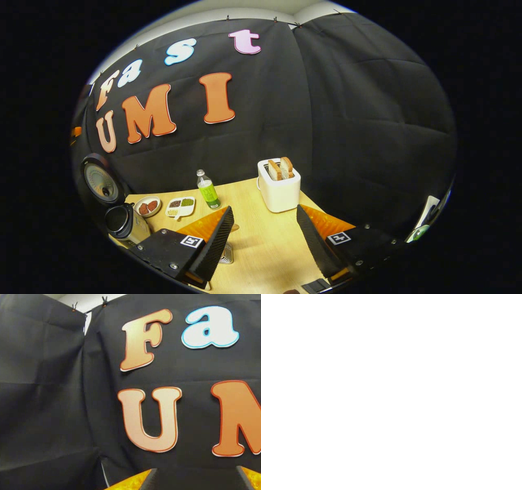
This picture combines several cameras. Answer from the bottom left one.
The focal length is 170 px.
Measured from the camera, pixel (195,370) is 59 cm away.
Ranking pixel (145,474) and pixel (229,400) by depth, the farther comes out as pixel (229,400).
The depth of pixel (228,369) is 51 cm.
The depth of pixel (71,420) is 88 cm.
